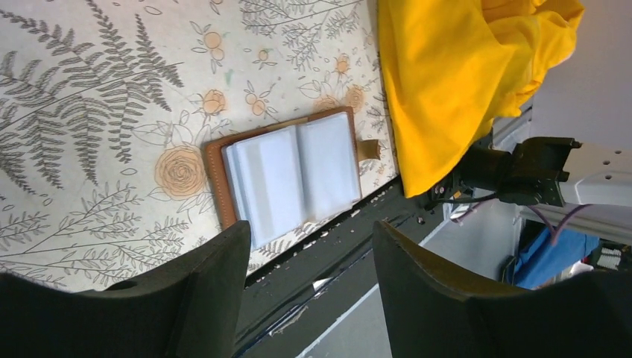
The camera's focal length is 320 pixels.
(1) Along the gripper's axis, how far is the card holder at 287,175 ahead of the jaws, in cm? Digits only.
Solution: 10.7
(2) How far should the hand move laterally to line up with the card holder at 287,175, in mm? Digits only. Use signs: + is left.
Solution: 25
